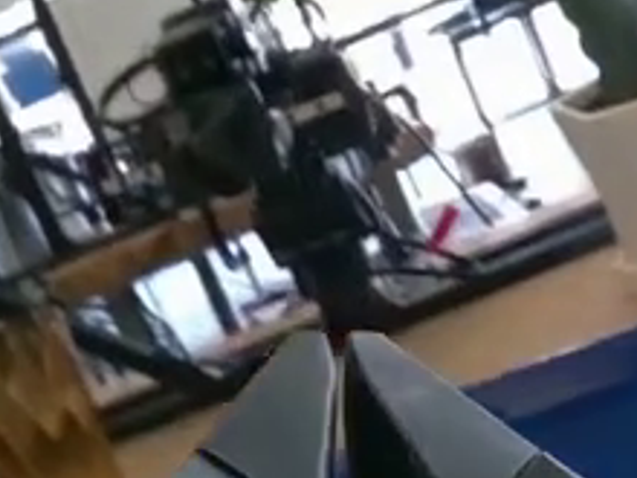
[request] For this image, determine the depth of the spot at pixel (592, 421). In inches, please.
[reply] 19.9 in.
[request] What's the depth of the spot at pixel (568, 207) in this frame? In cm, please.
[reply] 89.2 cm.
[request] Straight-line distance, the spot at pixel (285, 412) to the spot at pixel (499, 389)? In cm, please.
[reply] 46.2 cm.
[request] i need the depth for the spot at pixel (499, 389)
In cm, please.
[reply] 52.7 cm.
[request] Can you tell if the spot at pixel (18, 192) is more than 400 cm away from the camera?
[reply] No.
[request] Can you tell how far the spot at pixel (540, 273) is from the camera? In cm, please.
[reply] 80.0 cm.
